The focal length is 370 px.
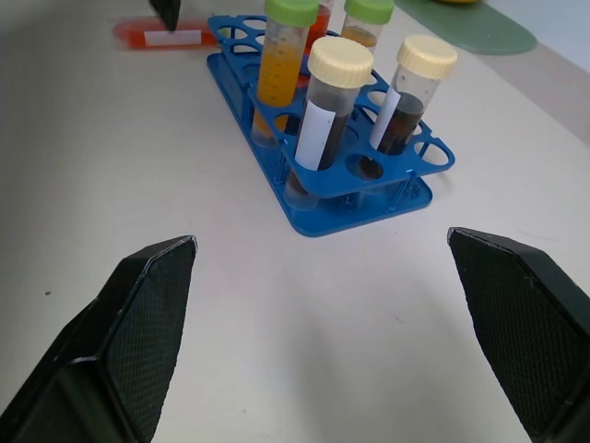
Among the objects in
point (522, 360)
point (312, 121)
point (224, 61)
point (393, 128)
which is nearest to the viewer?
point (522, 360)

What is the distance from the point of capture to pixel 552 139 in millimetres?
405

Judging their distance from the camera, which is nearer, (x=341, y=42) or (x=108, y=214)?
(x=341, y=42)

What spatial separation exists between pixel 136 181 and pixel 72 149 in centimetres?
5.9

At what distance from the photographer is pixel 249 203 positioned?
27.0 cm

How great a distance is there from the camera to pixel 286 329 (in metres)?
0.214

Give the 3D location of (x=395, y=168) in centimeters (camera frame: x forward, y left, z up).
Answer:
(25.7, -7.3, 3.9)

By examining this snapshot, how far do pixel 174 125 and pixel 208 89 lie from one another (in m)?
0.063

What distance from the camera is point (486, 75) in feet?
1.568

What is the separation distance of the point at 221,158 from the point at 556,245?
0.935 feet

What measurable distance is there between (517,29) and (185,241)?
0.734m

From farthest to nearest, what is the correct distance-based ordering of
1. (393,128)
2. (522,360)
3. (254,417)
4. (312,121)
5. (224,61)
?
(224,61) > (393,128) > (312,121) > (254,417) > (522,360)

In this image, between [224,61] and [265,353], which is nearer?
[265,353]

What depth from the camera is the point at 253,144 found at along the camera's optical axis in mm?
303

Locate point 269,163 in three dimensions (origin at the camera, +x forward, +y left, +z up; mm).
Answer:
(292, 18, 47)

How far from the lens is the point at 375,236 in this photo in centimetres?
27.2

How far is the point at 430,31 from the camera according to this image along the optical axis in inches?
21.04

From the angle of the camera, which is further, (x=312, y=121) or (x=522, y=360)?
(x=312, y=121)

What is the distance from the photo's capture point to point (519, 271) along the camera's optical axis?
7.2cm

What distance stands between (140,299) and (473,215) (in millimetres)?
298

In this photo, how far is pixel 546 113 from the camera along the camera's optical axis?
0.441 m

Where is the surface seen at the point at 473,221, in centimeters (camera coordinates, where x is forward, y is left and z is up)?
(29.8, -15.0, 0.1)
